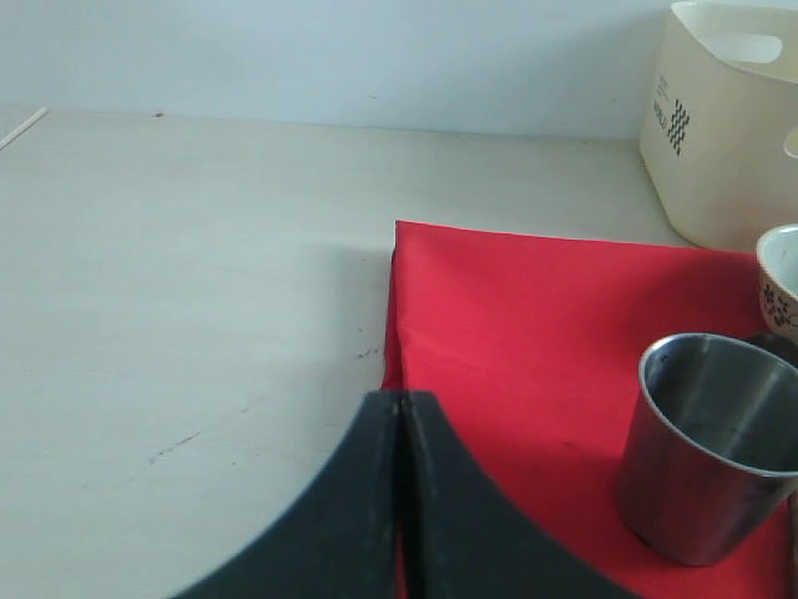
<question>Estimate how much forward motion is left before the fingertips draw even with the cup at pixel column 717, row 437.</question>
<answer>Still 5.9 inches.</answer>
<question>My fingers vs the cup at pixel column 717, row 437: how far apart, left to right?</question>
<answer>Close to 6.0 inches to the right.</answer>
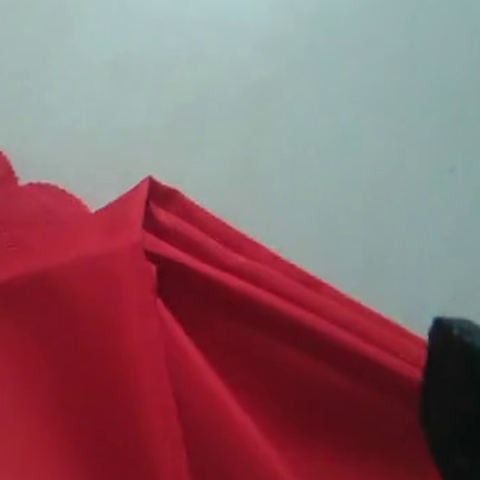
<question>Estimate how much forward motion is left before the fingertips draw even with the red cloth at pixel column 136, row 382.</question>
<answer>Still 3.4 inches.</answer>
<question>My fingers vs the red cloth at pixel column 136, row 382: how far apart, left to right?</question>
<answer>Close to 0.4 inches to the left.</answer>
